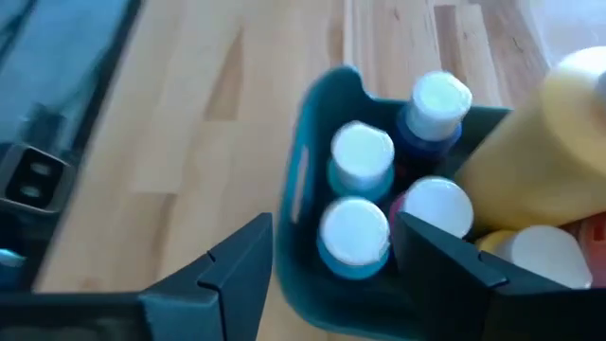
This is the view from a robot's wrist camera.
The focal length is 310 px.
The TCP must translate sideways to align with the small blue jar near (x=355, y=235), by 0.8 cm to the right.
As shown by the wrist cam, the gripper reaches the small blue jar near (x=355, y=235) in aim by moving down.
Counting only the direction the gripper points, the small blue jar near (x=355, y=235) is ahead of the jaw tips by 1.1 cm.
